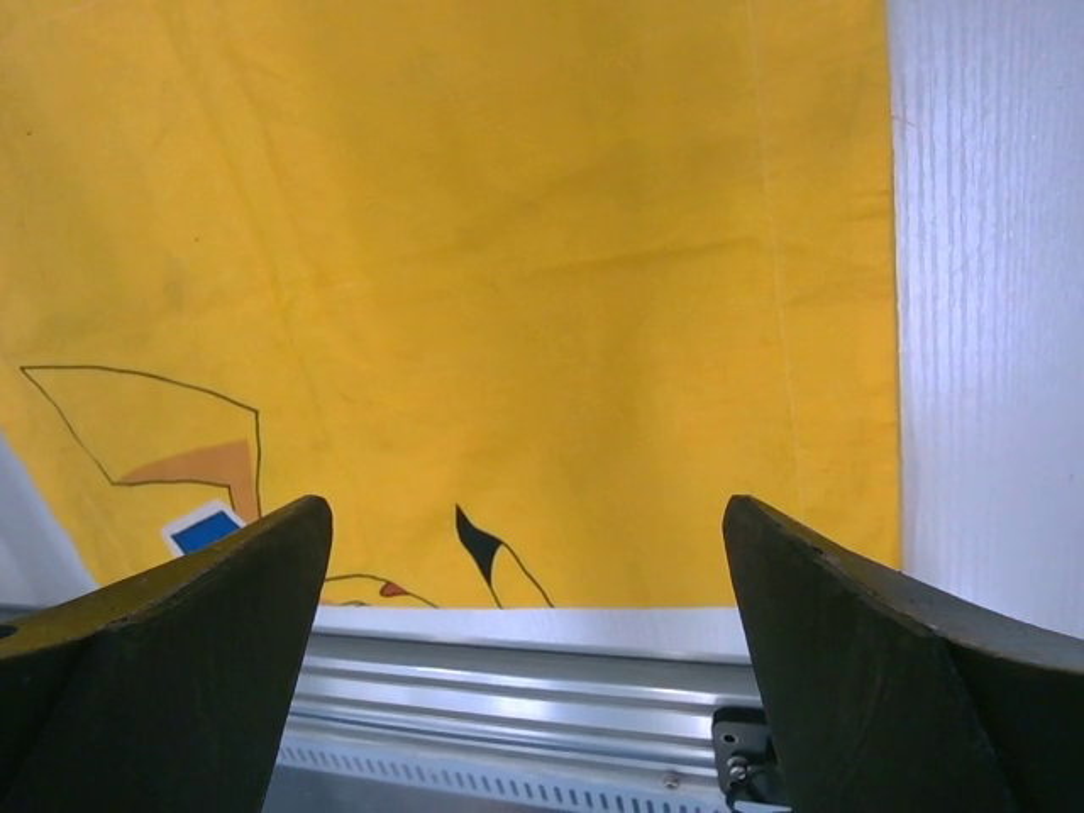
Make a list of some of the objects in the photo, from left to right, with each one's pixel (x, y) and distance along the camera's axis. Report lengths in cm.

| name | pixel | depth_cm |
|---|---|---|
| yellow cloth | [524, 290] | 29.6 |
| silver aluminum rail | [536, 730] | 44.0 |

